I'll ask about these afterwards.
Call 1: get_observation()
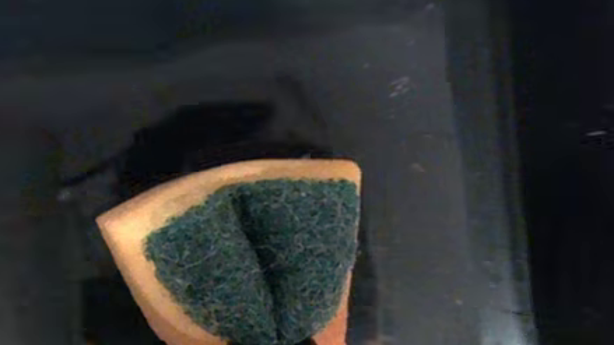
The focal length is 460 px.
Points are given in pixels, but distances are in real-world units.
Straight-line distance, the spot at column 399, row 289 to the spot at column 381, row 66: 6.2cm.
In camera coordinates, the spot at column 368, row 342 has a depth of 12.5cm.
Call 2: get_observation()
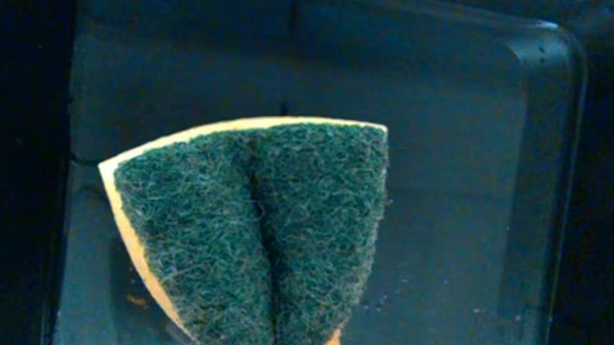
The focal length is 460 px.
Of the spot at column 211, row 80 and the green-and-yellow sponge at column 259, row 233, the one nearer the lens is the green-and-yellow sponge at column 259, row 233.
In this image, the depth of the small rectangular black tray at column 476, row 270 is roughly 16.8cm.
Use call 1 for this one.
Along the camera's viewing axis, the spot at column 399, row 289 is 12.8cm out.
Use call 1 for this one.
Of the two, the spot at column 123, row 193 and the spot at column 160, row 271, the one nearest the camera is the spot at column 160, row 271.
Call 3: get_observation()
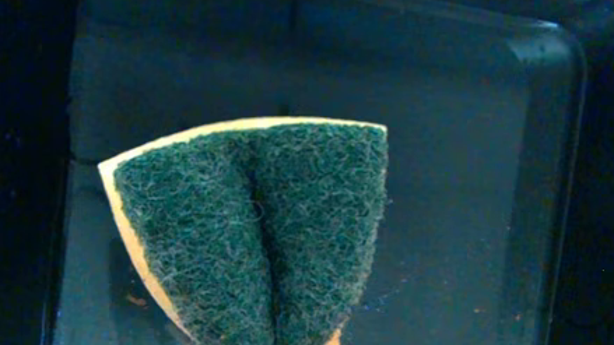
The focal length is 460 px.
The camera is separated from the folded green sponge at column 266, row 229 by 8.6cm.
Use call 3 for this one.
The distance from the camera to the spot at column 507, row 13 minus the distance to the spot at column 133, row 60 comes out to 2.9cm.
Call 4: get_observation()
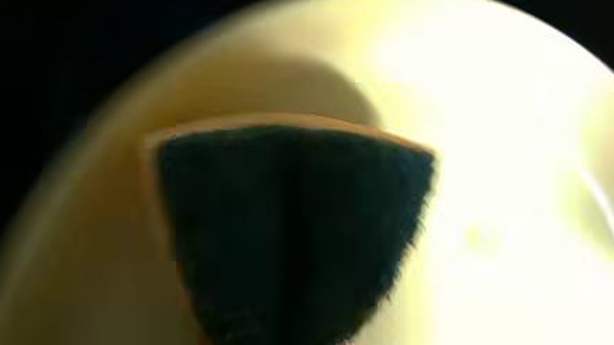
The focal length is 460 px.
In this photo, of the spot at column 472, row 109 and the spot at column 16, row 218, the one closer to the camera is the spot at column 16, row 218.
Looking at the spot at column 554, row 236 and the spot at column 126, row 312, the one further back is the spot at column 554, row 236.
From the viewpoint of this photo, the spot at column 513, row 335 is 13.1cm away.
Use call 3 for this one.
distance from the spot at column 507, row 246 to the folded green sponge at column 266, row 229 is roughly 11.8cm
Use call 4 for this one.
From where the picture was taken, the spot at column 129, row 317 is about 9.9cm away.
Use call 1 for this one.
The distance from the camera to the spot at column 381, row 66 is 12.8cm.
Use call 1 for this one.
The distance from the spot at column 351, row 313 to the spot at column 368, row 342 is 1.0cm.
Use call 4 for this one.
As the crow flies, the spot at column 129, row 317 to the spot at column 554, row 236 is 12.2cm.
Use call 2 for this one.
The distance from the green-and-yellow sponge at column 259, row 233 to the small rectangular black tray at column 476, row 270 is 11.2cm.
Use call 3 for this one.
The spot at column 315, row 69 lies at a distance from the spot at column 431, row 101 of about 4.2cm.
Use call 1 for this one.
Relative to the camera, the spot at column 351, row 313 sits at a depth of 12.4cm.
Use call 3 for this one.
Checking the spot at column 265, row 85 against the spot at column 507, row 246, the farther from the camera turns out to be the spot at column 507, row 246.
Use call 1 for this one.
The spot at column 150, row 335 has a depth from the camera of 11.2cm.
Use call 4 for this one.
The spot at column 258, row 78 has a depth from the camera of 11.3cm.
